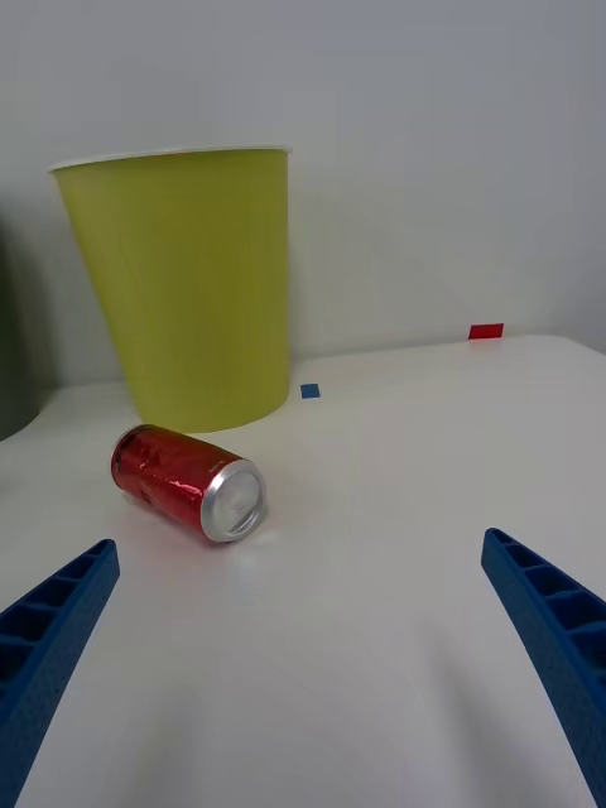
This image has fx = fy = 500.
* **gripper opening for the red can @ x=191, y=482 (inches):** 2
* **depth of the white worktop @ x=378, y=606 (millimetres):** 252
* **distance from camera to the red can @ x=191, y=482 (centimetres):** 29
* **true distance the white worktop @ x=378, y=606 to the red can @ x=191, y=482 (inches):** 5
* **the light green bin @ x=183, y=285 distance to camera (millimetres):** 391
